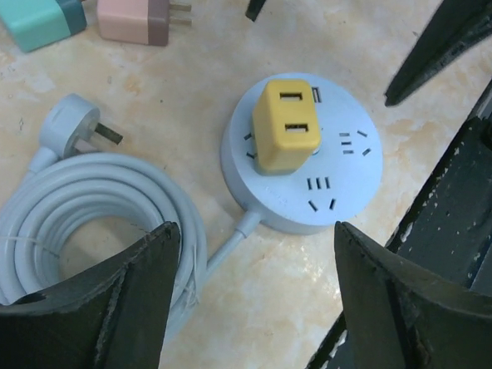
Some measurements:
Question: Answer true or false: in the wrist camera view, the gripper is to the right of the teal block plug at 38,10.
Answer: true

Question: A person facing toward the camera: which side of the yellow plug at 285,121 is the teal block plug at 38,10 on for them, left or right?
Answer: right

